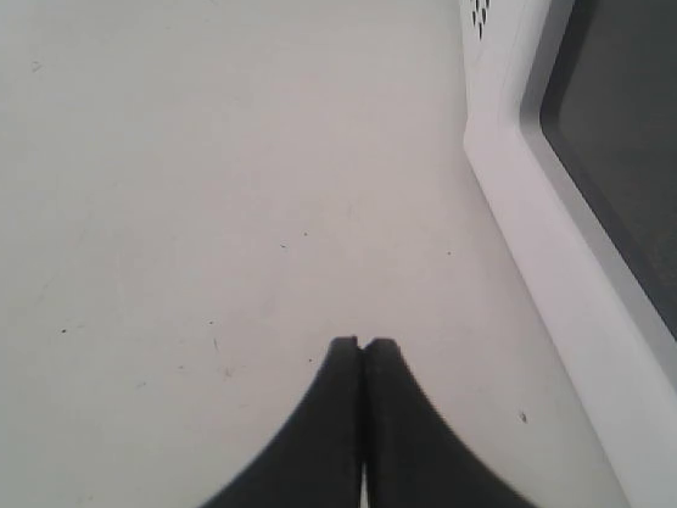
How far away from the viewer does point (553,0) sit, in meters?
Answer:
Roughly 0.256m.
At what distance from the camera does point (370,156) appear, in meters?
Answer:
I'd estimate 0.386m.
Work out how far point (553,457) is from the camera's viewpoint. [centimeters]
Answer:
Around 24.4cm.
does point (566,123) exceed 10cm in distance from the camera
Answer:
yep
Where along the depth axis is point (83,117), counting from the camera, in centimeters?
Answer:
39.7cm from the camera.
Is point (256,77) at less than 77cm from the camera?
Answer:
yep
